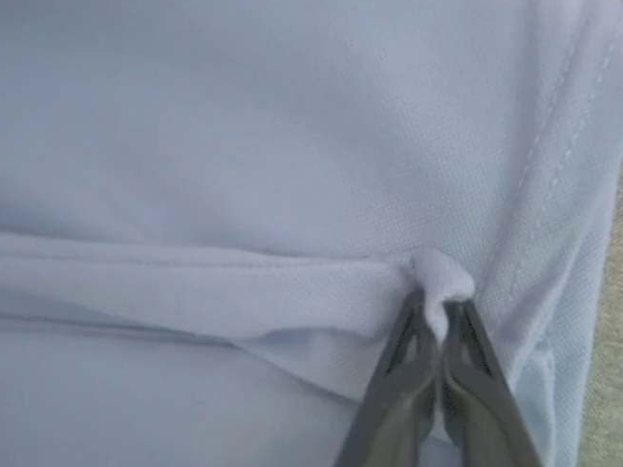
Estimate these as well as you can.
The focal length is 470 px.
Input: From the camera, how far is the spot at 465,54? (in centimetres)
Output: Around 10.0 centimetres.
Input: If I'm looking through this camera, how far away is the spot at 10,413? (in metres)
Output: Around 0.110 metres.
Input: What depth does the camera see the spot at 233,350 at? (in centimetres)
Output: It's roughly 10.5 centimetres from the lens.
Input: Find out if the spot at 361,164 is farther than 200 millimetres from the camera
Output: no
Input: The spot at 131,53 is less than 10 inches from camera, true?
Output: yes
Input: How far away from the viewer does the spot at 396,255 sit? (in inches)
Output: I'd estimate 3.9 inches.
